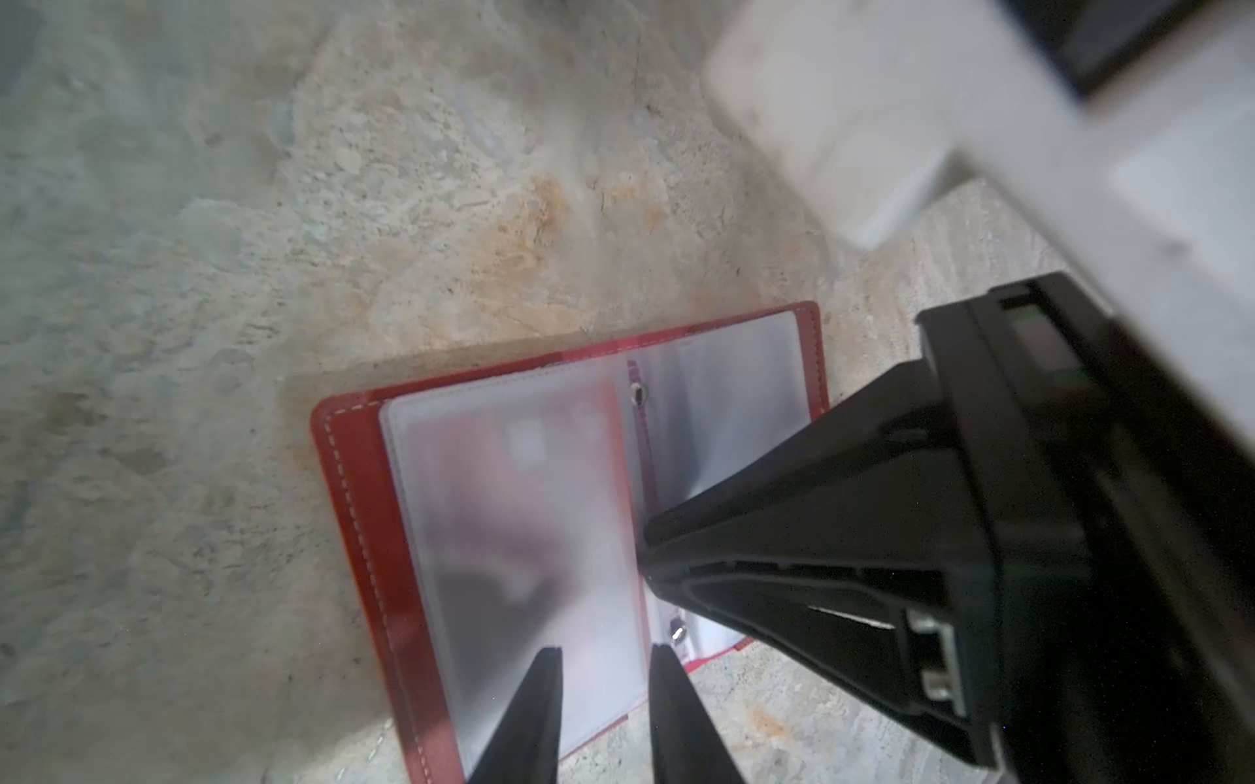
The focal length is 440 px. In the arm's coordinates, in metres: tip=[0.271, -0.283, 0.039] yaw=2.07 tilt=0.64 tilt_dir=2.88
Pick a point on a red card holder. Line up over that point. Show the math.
Red card holder: at (346, 428)
Going straight down, the gripper lands at: (553, 612)
Error right in the image ≈ -0.049 m
Error up in the image ≈ 0.048 m
Image right, in the arm's axes = (cos(yaw), sin(yaw)) = (cos(2.07), sin(2.07)) = (-0.479, 0.878)
Image up, in the arm's axes = (-sin(yaw), cos(yaw)) = (-0.878, -0.479)
Move = error right × image right + error up × image up = -0.049 × (-0.479, 0.878) + 0.048 × (-0.878, -0.479) = (-0.019, -0.066) m
Goal = tip + move = (0.271, -0.283) + (-0.019, -0.066) = (0.252, -0.349) m
Distance to move = √((-0.019)² + (-0.066)²) = 0.069 m
Lined up to begin with (within 0.02 m)? 0.069 ≥ 0.02, so no
